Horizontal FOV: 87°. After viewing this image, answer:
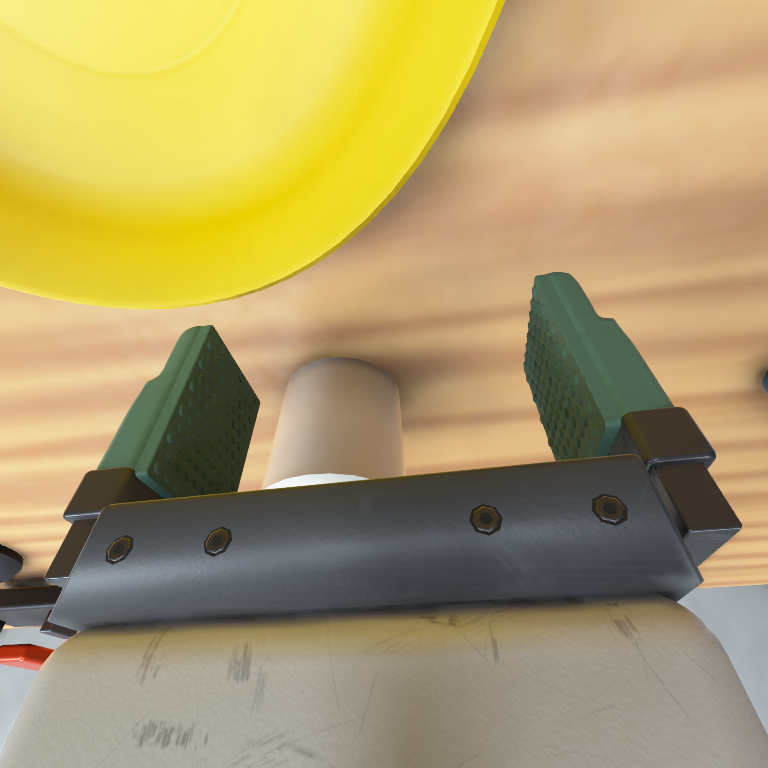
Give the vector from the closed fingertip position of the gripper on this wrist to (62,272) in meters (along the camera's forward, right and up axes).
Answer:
(0.004, -0.106, 0.025)

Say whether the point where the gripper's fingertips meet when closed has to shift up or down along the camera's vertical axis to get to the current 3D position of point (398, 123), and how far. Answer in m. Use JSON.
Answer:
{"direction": "up", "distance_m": 0.057}

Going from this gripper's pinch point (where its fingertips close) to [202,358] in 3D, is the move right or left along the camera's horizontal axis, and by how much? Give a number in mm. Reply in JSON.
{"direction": "left", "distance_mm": 50}

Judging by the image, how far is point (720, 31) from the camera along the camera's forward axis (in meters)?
0.128

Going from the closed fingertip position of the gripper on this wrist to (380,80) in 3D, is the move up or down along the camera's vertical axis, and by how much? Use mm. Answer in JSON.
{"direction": "up", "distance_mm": 73}

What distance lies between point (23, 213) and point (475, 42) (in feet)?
0.494

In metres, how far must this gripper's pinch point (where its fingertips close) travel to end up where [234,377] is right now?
0.048

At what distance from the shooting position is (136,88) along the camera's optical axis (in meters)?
0.130

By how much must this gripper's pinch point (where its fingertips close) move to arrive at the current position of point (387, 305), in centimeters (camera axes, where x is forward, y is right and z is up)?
(7.4, 0.4, 2.8)

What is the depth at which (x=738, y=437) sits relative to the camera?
29.4 cm

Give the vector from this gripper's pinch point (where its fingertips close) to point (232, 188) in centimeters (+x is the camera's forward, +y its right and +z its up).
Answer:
(1.1, -5.1, 5.7)

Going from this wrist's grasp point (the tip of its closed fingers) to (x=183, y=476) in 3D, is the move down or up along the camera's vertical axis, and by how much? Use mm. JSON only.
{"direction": "down", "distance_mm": 35}

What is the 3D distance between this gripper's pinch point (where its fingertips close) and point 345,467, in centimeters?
7.1

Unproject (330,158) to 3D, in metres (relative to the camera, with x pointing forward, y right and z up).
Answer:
(0.126, -0.017, 0.071)

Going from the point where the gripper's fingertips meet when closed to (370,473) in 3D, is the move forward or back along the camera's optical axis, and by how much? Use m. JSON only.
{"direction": "forward", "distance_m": 0.051}

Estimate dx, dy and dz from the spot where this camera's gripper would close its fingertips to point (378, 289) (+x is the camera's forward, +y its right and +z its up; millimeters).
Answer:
(67, -1, 35)

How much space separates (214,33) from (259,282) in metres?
0.075

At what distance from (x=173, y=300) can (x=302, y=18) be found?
0.092m

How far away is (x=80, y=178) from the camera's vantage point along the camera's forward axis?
14.1 cm

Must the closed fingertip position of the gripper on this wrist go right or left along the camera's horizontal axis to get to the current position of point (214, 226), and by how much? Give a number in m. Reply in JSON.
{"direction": "left", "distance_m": 0.058}
